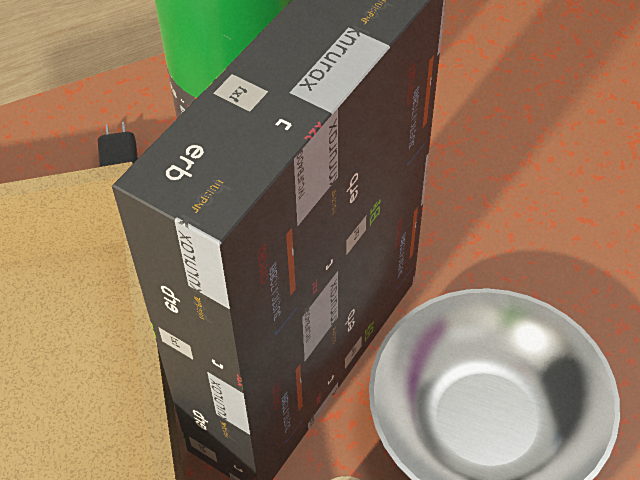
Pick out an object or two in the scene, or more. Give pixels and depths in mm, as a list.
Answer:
- bowl (493, 391): 681 mm

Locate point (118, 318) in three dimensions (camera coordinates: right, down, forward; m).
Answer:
(-0.139, 0.054, 0.718)

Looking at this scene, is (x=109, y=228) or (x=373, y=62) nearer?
(x=373, y=62)

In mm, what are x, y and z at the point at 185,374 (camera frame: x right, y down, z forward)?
(-72, 72, 560)

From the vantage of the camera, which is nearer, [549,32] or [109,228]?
[109,228]

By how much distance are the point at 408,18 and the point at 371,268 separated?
18.0 cm

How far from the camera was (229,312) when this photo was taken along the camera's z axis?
46.5 centimetres

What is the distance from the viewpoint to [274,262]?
483mm

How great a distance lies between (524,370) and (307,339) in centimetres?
18.0

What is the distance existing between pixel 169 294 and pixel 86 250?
0.279m

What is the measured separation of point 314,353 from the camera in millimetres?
605

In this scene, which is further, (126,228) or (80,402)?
(80,402)

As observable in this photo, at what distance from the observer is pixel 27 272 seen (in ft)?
2.431

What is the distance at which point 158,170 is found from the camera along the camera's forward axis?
1.456 feet

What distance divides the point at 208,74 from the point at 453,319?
229 millimetres

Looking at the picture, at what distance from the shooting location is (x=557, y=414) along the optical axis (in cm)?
66.8

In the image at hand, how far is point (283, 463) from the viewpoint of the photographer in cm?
65.6

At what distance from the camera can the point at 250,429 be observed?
1.859ft
